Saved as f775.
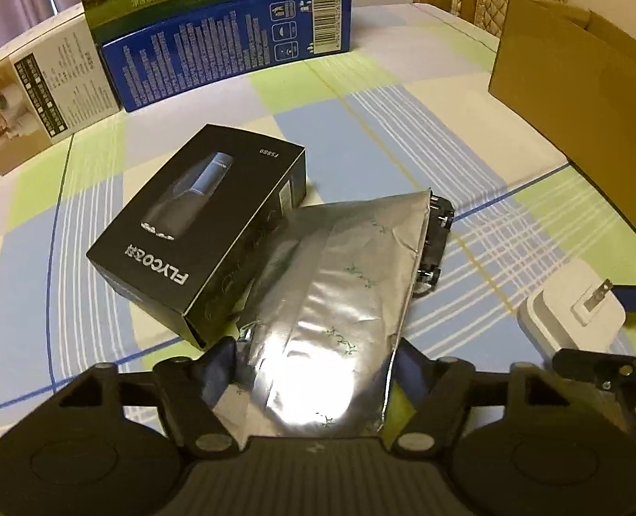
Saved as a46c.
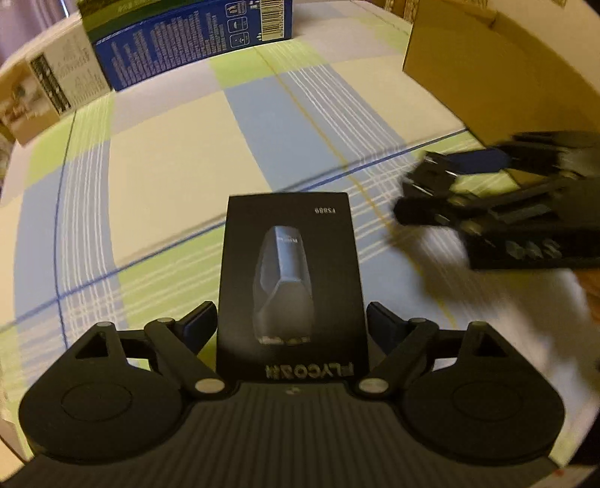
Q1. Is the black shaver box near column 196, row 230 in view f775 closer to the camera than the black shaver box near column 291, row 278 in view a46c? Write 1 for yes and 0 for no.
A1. 0

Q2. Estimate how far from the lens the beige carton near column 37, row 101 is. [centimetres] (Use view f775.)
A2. 25.2

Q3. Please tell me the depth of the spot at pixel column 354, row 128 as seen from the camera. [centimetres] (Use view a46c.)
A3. 26.5

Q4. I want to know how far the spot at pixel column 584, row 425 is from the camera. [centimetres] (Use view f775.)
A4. 5.2

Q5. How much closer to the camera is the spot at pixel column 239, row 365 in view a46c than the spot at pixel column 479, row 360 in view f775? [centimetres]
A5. 5.3

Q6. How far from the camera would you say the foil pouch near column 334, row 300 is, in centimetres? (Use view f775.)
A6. 14.5

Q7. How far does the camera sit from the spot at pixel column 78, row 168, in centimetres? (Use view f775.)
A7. 27.6

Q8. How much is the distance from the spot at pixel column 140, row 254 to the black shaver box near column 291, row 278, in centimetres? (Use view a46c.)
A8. 13.9

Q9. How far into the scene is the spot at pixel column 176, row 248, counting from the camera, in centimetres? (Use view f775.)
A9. 16.6

